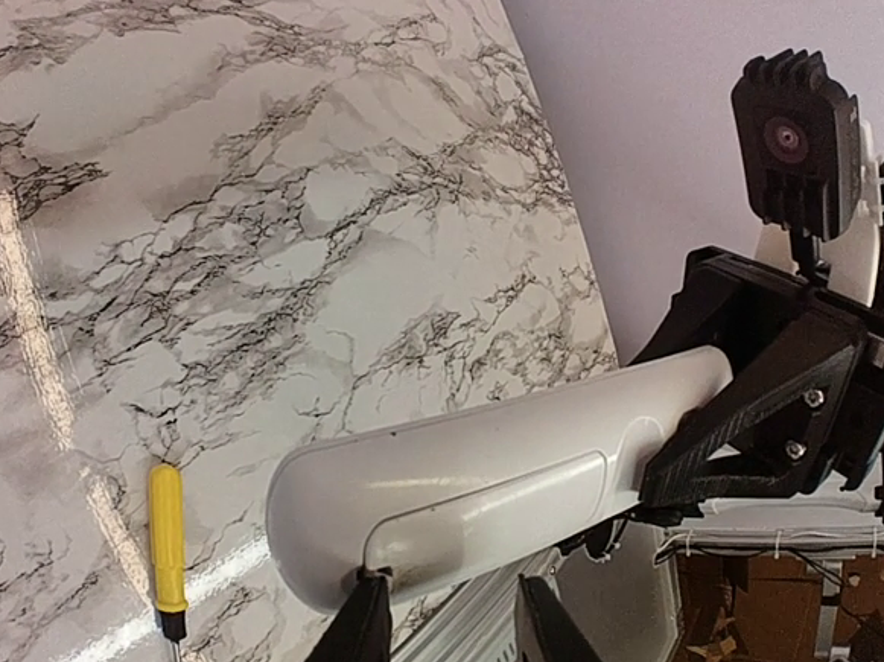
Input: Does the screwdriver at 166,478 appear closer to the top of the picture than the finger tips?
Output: yes
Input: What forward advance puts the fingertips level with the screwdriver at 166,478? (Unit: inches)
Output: 4.8 in
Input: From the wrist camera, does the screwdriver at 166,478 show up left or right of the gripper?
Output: left
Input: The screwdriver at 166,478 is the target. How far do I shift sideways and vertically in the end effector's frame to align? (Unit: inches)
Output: left 6.0 in; down 3.2 in
